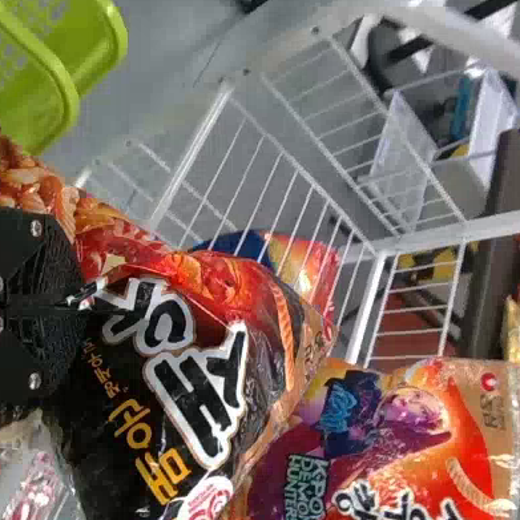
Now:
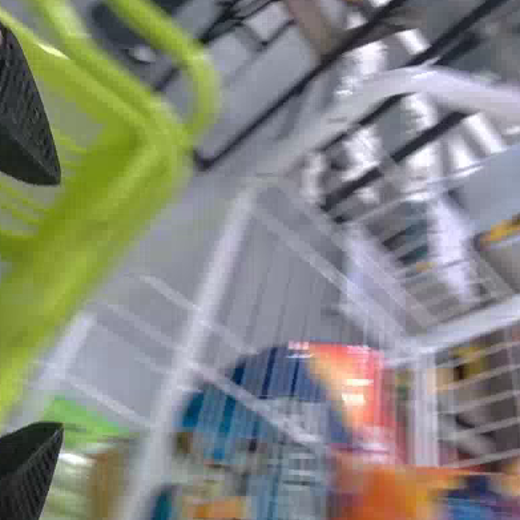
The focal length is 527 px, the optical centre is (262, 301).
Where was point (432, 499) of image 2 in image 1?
[324, 380]
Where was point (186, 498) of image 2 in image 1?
hidden
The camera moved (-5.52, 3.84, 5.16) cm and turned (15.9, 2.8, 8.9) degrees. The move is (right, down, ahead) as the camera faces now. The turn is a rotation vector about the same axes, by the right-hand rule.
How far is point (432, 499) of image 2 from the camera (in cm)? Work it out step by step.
Match in image 1: (324, 380)
Lens distortion: small
Corrected for the turn = (324, 380) rotated by (-15.9, -2.8, -8.9) degrees = (326, 529)
Parallax in x = 326 - 432 = -106 px
Pixels from centre = 326 - 262 = 64 px
Depth = (focal length * move right - pixels from centre * move ahead) / parallax = (527 * (-5.52) - 64 * 5.16) / (-106) = (-2909.04 - 330.24) / (-106) = -3239.28 / (-106) = 30.6 cm
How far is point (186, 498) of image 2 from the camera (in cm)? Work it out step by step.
Match in image 1: hidden, so can't triangulate
Depth ~ 43.7 cm
